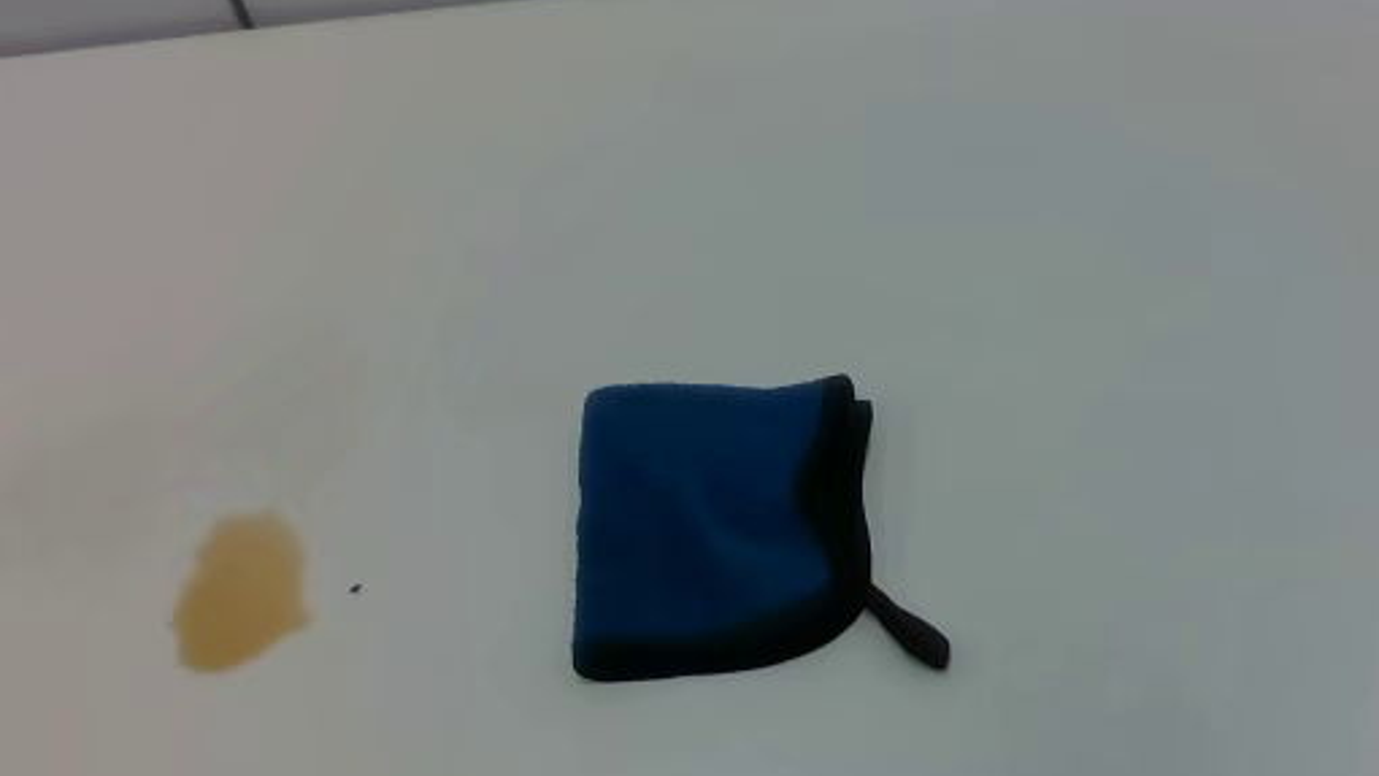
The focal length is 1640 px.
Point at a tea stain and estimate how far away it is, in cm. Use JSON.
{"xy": [239, 593], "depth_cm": 60.5}
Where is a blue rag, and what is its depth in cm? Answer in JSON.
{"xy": [709, 534], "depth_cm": 59.7}
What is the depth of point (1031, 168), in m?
0.704
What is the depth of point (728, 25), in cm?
77.5
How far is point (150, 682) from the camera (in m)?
0.586
